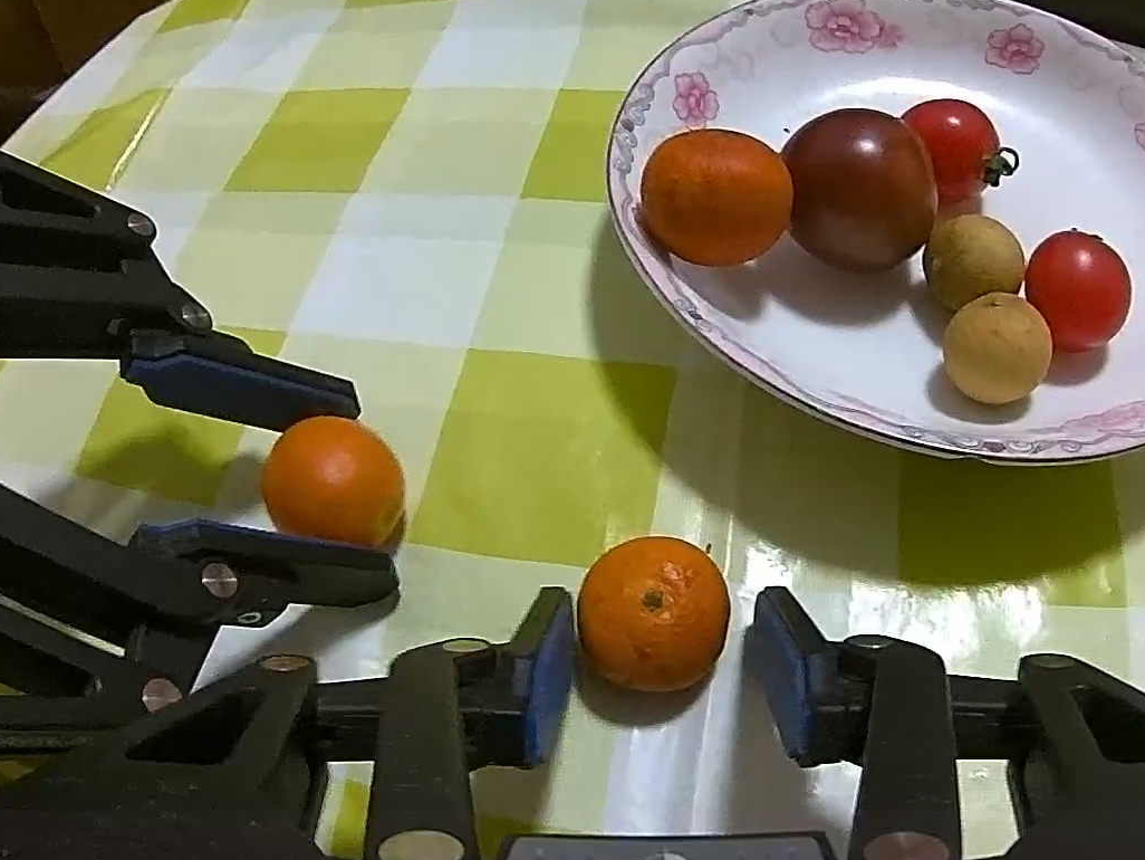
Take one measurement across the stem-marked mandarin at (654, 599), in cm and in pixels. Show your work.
Physical span ≈ 2.9 cm
Edges: (654, 536), (654, 694)
Apparent span = 694 − 536 = 158 px
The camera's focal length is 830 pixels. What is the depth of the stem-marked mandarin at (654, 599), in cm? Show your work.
Depth = focal length × physical span ÷ apparent span = 830 × 2.9 ÷ 158 = 15.2 cm
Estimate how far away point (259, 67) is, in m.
0.289
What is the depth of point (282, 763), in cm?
6.8
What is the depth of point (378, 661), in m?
0.167
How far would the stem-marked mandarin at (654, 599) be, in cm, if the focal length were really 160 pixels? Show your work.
Depth = focal length × physical span ÷ apparent span = 160 × 2.9 ÷ 158 = 2.9 cm
